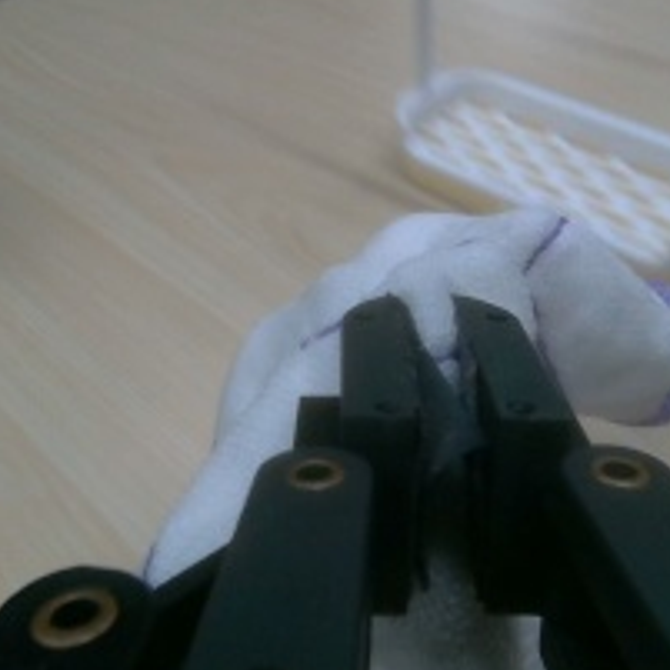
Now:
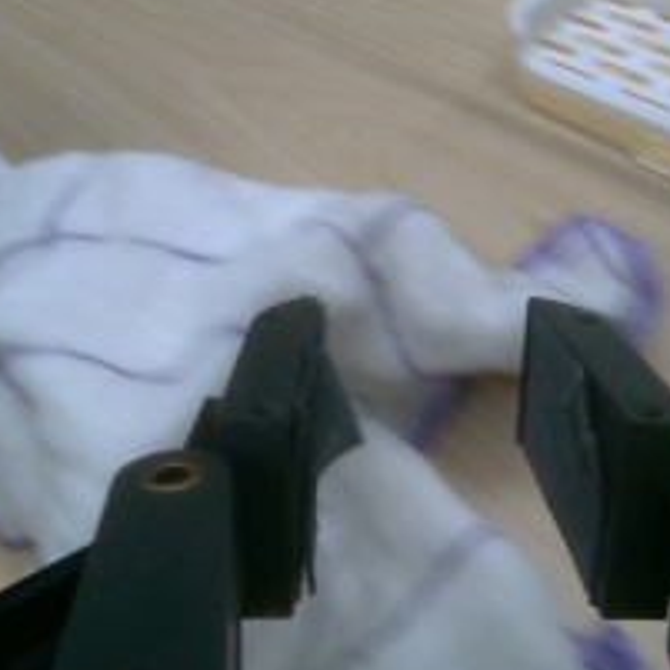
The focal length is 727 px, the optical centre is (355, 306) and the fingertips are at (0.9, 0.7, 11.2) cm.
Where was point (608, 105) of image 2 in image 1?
[476, 184]
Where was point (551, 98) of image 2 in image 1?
[432, 178]
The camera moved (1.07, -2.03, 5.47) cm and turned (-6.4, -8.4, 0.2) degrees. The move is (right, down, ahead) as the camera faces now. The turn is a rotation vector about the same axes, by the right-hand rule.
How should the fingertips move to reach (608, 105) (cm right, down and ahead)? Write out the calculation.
In image 1: (476, 184)
Lens distortion: small, but the shift is too small to rely on once the turn is undone
Depth by eye ≈ 24.3 cm
Right of the camera = (x − centre x) × depth / focal length = (608 − 355) × 24.3 / 727 = 8.5 cm
Down from the camera = (y − centre y) × depth / focal length = (105 − 306) × 24.3 / 727 = -6.7 cm
Offset = (right, down, depth) − fingertips = (8.5, -6.7, 24.3) − (0.9, 0.7, 11.2) = (7.6, -7.4, 13.1) cm
Between the fingers? no
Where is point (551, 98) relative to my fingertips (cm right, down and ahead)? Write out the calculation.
In image 1: (432, 178)
Lens distortion: small
Without the rotation = (432, 178) rotated by (6.4, 8.4, -0.2) degrees = (545, 87)
Shift in y = 87 − 98 = -11 px
Pixels from centre = 87 − 306 = -219 px
Depth = (focal length × move down − pixels from centre × move ahead) / shift = (727 × (-2.03) − (-219) × 5.47) / (-11) = (-1475.81 − (-1197.93)) / (-11) = -277.88 / (-11) = 25.3 cm
Right of the camera = (x − centre x) × depth / focal length = (551 − 355) × 25.3 / 727 = 6.8 cm
Down from the camera = (y − centre y) × depth / focal length = (98 − 306) × 25.3 / 727 = -7.2 cm
Offset = (right, down, depth) − fingertips = (6.8, -7.2, 25.3) − (0.9, 0.7, 11.2) = (5.9, -7.9, 14.1) cm
Between the fingers? no
